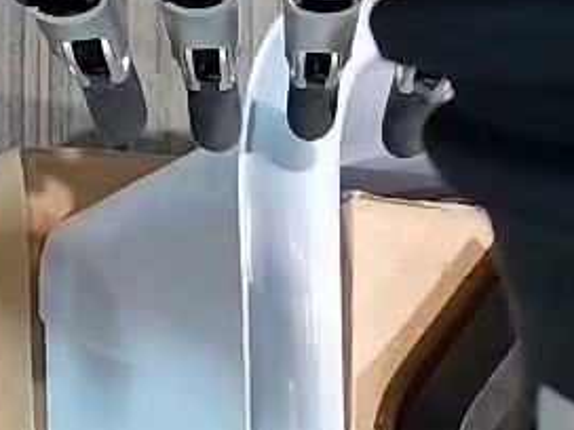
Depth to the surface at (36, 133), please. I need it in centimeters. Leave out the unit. 57.8
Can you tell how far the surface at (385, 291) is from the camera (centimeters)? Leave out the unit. 31.2
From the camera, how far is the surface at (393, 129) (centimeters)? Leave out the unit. 16.2
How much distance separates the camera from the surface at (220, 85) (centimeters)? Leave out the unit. 16.4
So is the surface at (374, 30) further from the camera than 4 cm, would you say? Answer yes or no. Yes
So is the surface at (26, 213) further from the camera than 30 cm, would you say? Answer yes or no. Yes
